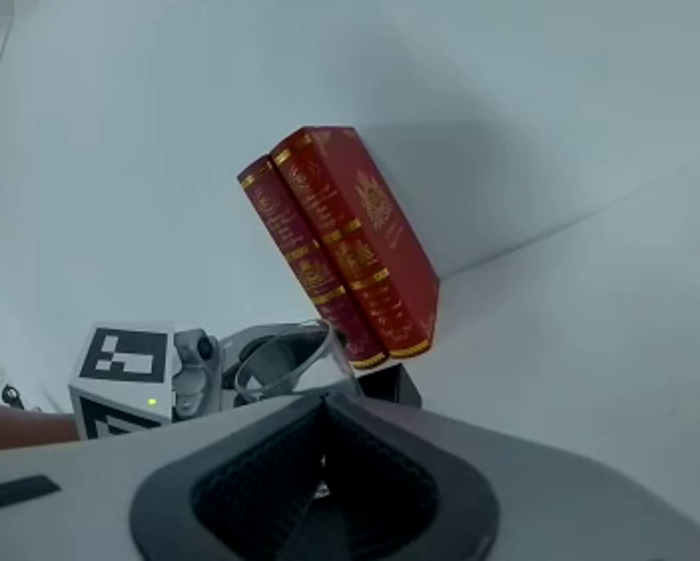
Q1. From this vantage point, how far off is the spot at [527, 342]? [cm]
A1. 26.3 centimetres

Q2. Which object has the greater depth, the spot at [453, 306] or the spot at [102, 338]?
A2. the spot at [453, 306]

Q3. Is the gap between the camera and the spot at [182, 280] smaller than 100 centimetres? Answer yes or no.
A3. yes

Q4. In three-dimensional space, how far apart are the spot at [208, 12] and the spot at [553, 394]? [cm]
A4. 67.3 centimetres

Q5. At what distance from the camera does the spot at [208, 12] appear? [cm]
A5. 35.5 centimetres

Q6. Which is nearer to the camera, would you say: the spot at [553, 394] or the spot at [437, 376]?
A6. the spot at [553, 394]

